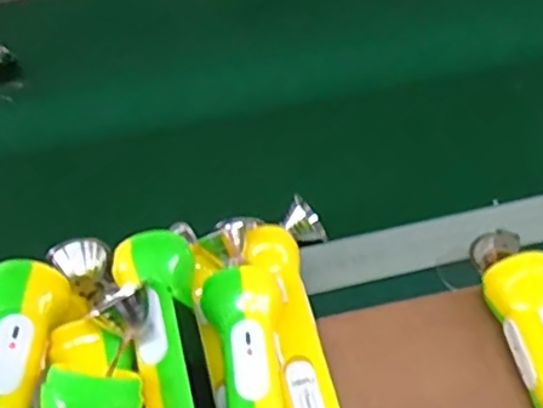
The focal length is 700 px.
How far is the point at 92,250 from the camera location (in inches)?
18.89

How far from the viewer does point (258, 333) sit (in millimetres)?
410

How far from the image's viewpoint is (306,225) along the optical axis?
54.8 cm

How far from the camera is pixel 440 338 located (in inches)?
19.06

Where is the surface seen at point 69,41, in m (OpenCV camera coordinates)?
(-0.211, -0.167, 0.747)

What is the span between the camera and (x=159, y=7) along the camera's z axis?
0.781 m

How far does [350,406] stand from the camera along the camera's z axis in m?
0.456

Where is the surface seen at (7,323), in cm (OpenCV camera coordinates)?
(-14.8, 6.8, 39.2)

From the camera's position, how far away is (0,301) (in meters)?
0.404

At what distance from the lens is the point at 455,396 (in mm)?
461

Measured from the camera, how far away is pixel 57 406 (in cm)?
36.0

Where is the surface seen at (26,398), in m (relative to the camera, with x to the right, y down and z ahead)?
(-0.131, 0.105, 0.371)
